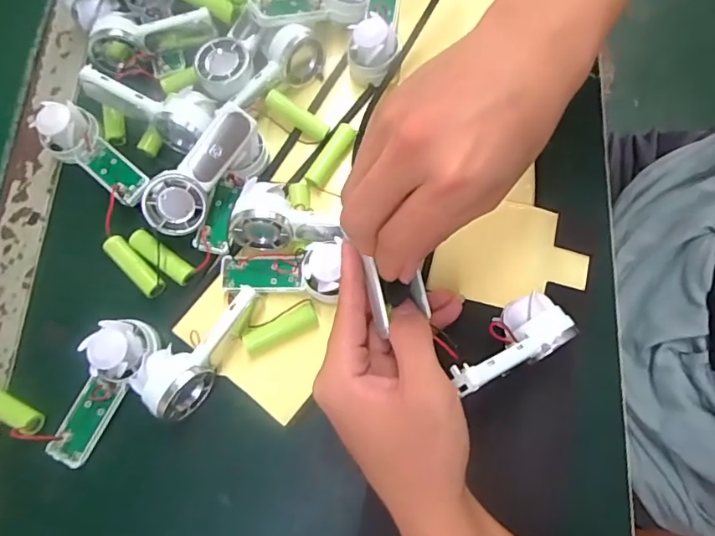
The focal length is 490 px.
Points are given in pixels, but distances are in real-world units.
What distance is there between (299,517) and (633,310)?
0.313m

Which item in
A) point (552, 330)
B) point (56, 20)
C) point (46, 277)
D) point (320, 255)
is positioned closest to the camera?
point (552, 330)

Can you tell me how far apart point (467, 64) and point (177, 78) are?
242mm

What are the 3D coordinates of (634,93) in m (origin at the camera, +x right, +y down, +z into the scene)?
(0.643, -0.405, 1.143)

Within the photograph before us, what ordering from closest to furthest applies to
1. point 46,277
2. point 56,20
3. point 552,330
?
point 552,330
point 46,277
point 56,20

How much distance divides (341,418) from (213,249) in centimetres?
15.1

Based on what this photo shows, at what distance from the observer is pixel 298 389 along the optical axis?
31.7 centimetres

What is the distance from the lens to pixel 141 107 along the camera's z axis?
33.6 cm

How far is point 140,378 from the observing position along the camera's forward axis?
299mm

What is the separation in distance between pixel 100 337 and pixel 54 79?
0.228 m

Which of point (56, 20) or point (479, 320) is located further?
point (56, 20)

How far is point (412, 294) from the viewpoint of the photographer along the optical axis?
0.923ft

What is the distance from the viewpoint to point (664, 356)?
1.273 ft

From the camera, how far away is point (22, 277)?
35.0 cm

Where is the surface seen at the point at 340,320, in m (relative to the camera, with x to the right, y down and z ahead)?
(-0.009, 0.029, 0.270)

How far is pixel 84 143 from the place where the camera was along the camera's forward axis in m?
0.351

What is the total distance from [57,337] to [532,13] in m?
0.344

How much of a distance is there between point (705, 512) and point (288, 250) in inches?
15.38

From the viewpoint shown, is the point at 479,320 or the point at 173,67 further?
the point at 173,67

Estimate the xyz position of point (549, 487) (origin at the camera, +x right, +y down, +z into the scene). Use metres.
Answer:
(0.126, 0.144, 0.324)

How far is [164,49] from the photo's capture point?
37.1cm

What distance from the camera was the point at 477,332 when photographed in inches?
12.56

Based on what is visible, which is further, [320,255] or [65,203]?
[65,203]
